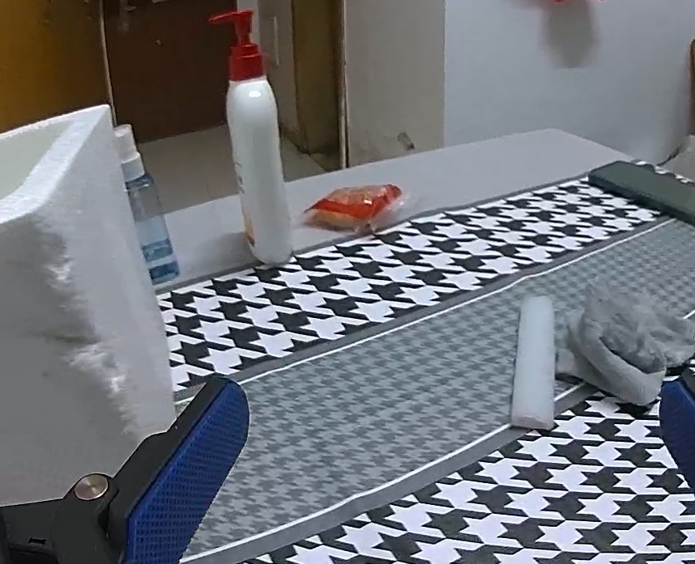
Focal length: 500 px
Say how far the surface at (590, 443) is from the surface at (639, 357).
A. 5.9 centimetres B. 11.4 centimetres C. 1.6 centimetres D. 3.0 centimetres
A
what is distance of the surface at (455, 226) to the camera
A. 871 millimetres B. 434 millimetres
B
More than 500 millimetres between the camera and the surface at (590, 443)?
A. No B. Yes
A
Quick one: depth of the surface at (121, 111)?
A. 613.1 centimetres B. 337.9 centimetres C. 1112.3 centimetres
B
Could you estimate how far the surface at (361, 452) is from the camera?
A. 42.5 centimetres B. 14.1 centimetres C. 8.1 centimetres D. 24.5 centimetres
D
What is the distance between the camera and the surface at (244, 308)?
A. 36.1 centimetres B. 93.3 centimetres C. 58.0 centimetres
A
